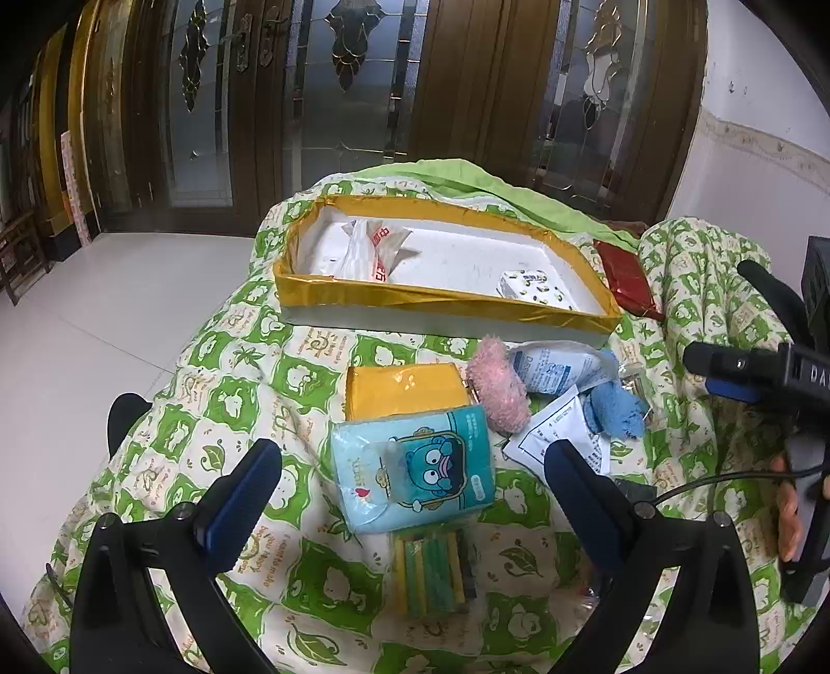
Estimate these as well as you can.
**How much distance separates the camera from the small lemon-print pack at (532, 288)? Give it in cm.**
about 28 centimetres

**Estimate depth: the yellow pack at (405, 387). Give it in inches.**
about 7 inches

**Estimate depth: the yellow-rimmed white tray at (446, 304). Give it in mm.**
about 220 millimetres

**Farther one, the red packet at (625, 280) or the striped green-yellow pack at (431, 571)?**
the red packet

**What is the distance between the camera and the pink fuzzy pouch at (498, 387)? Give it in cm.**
about 18 centimetres

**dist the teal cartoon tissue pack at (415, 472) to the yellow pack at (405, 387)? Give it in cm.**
about 6 centimetres

